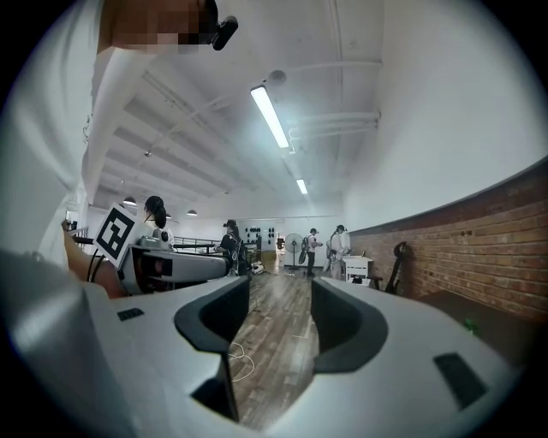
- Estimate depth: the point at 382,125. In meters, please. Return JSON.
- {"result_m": 1.197}
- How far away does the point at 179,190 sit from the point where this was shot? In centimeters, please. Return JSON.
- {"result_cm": 459.5}
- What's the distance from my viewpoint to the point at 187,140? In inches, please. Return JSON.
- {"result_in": 95.0}
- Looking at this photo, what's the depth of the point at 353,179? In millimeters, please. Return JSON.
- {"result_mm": 3079}
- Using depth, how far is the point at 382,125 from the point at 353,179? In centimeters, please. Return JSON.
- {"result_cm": 199.6}
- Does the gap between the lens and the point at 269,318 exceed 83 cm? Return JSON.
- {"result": true}
